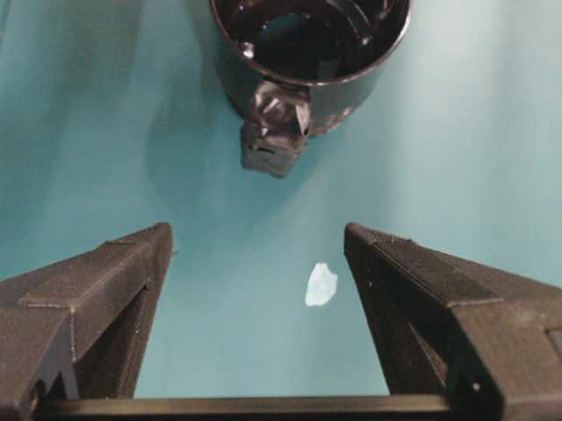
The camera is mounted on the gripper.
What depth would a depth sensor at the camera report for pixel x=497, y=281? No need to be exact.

11 centimeters.

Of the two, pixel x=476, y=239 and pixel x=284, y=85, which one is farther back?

Pixel x=476, y=239.

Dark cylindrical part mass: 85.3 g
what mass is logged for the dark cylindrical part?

85.3 g

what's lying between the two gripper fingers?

a small whitish patch

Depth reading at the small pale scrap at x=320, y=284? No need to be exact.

24 centimeters.

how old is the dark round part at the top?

can't tell from the photo

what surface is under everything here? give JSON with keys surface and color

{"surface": "flat, smooth", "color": "pale teal"}

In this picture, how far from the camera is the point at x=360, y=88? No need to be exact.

20 centimeters.

